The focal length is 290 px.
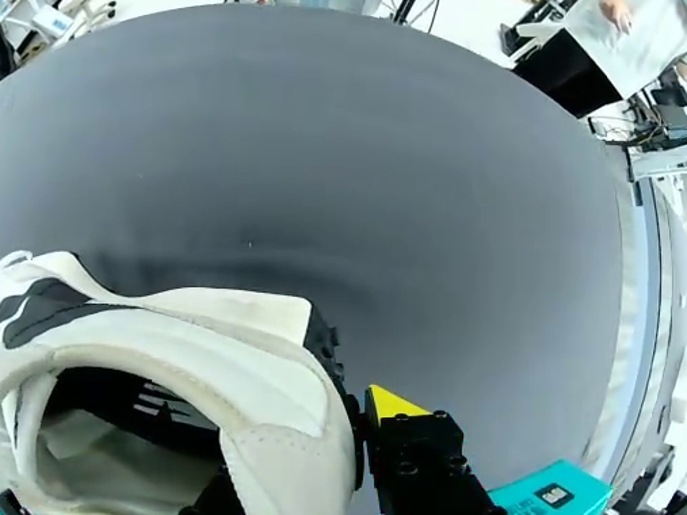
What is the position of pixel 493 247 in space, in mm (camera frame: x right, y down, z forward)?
(170, -14, 293)

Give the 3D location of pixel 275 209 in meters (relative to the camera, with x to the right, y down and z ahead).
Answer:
(-0.061, -0.044, 0.251)

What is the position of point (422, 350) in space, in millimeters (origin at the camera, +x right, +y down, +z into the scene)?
(78, 91, 264)

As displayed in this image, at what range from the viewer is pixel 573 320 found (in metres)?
0.317

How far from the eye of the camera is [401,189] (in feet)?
0.910

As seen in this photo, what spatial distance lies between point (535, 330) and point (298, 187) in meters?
0.328

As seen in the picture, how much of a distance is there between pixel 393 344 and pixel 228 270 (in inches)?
6.56

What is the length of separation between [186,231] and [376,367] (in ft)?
0.715

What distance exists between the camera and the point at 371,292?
10.23 inches

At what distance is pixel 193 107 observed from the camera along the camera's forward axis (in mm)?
246

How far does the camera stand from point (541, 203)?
320 mm

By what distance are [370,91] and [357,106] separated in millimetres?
30

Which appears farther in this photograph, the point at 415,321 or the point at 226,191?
the point at 415,321

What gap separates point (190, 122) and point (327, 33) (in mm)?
206

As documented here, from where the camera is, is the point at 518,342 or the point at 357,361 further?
the point at 518,342

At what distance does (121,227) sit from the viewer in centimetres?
22.0

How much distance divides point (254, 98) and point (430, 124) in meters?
0.196

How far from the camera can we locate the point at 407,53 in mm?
304

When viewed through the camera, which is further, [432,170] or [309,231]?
[432,170]

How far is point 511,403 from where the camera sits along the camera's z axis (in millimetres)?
281

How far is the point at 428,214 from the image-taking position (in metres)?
0.280
